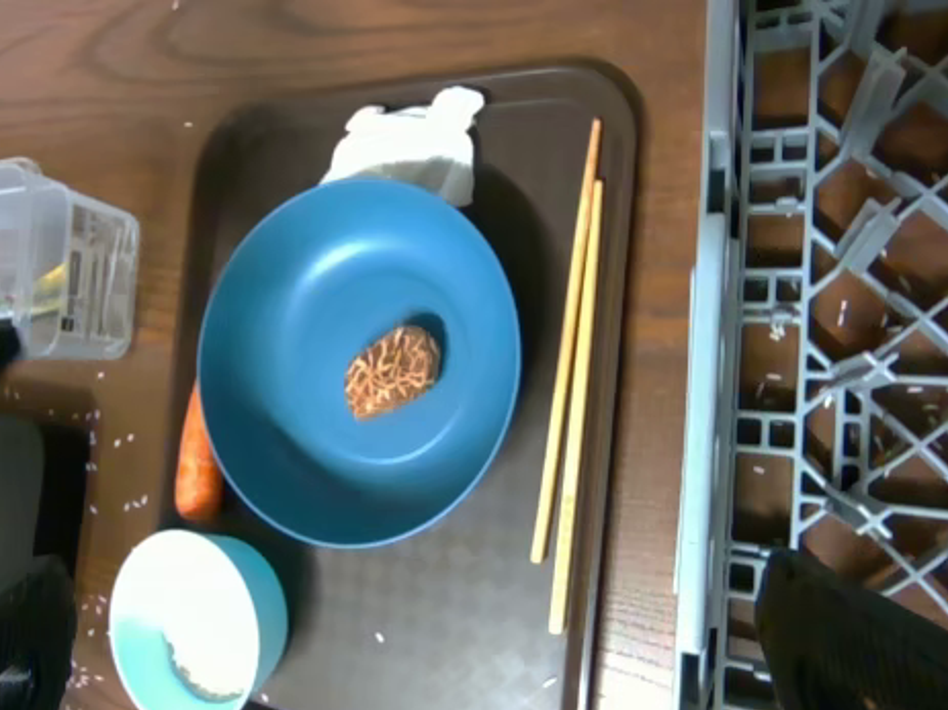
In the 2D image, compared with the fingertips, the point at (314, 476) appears higher.
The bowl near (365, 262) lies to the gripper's left.
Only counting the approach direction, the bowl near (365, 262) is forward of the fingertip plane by 12.8 inches.
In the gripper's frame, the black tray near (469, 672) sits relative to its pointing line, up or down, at 9.3 inches down.
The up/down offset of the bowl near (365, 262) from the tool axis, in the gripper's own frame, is 1.7 inches down.
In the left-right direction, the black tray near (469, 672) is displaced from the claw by 1.0 inches right.
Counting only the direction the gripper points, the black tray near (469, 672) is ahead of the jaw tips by 7.5 inches.
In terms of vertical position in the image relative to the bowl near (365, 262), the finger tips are further down.
